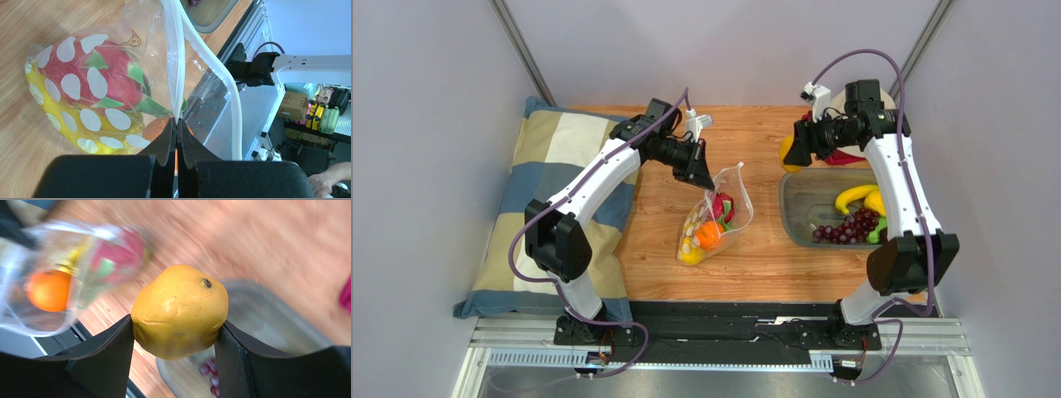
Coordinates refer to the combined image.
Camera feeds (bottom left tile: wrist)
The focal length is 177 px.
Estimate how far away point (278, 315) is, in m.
0.354
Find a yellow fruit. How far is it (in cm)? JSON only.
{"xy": [179, 309], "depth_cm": 10.4}
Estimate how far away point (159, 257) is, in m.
0.416
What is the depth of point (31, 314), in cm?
28.0
